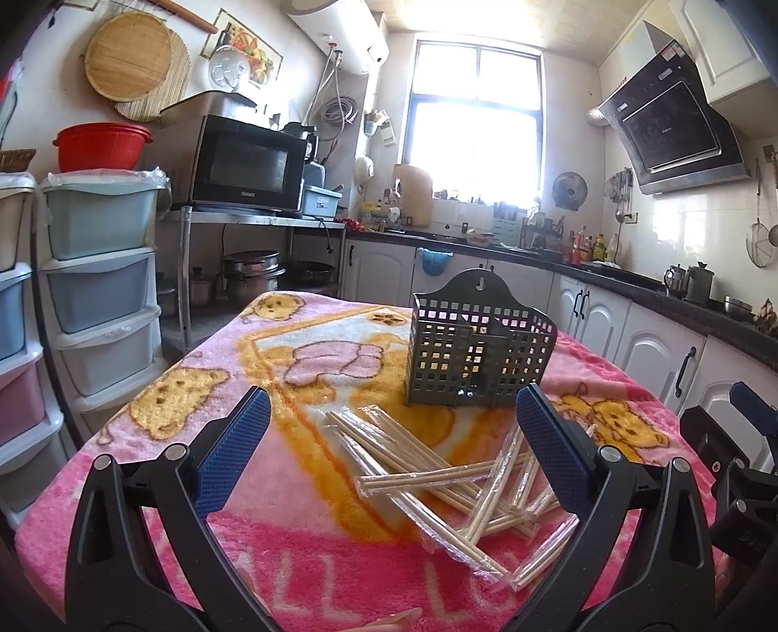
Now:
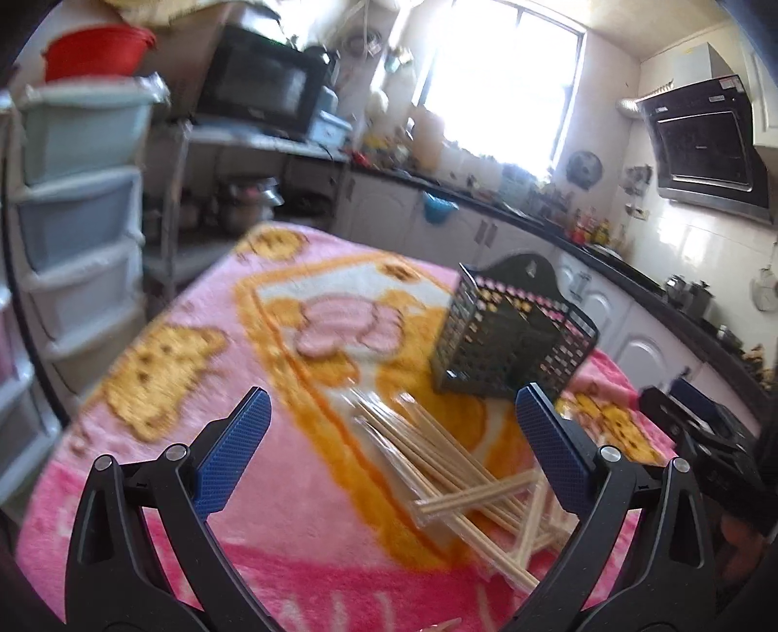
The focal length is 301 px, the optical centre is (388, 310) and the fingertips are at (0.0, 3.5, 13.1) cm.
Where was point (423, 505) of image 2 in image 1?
[367, 480]
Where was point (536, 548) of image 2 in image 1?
[492, 527]
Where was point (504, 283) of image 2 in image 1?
[459, 302]
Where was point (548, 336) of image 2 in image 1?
[508, 341]
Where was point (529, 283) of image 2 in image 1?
[482, 297]
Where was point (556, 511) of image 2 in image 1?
[519, 495]
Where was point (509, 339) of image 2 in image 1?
[467, 350]
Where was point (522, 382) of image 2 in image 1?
[491, 388]
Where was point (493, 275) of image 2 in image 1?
[446, 297]
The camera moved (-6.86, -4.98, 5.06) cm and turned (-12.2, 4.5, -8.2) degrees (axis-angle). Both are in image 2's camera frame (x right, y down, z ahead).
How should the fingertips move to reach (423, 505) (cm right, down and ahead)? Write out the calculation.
Same point in image 1: (367, 480)
Lens distortion: too large to triangulate
Depth by eye ≈ 16.2 cm
Right of the camera ≈ 2.3 cm
Down from the camera ≈ 12.6 cm
From the fingertips = (right, down, depth) − fingertips = (2.3, 12.6, 16.2) − (0.0, 3.5, 13.1) = (2.3, 9.1, 3.1) cm
Is that point where the fingertips would close? no
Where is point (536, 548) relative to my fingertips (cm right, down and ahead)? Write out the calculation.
Same point in image 1: (492, 527)
Lens distortion: too large to triangulate
Depth by eye ≈ 14.9 cm
Right of the camera ≈ 11.0 cm
Down from the camera ≈ 17.7 cm
From the fingertips = (right, down, depth) − fingertips = (11.0, 17.7, 14.9) − (0.0, 3.5, 13.1) = (11.0, 14.2, 1.8) cm
Is that point where the fingertips would close? no
